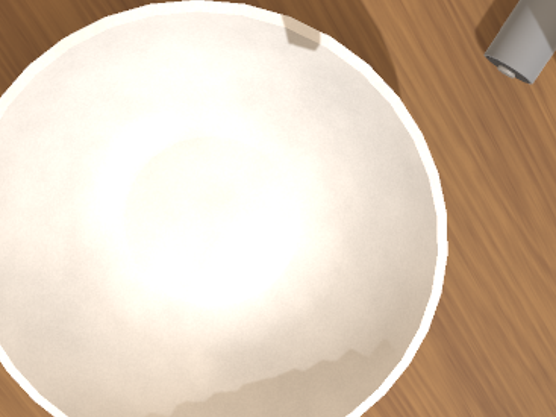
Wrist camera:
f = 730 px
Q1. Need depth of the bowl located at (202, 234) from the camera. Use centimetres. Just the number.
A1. 25.6

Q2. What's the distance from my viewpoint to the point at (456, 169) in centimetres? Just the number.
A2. 25.7

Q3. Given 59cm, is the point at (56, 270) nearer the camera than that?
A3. Yes.

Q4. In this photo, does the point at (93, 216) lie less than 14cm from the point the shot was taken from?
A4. No.

